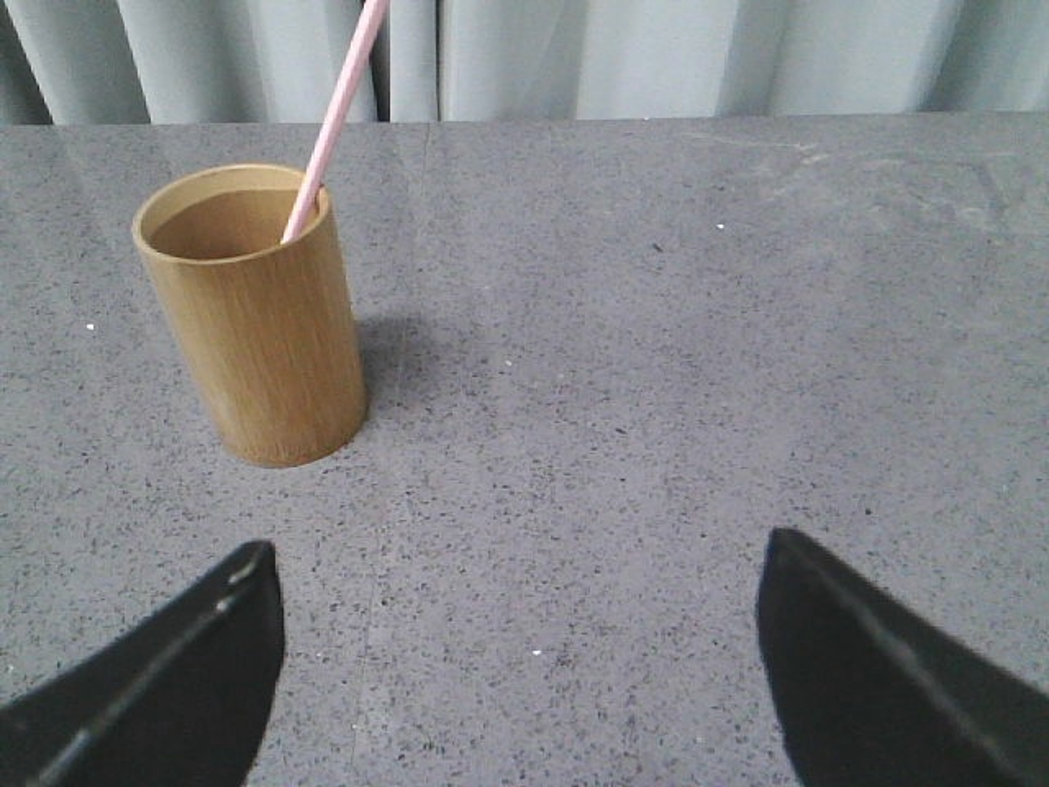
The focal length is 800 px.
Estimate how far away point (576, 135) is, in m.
0.669
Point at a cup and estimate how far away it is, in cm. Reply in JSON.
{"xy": [256, 304], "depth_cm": 33.6}
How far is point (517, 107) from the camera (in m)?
0.699
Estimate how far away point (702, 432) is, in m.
0.429
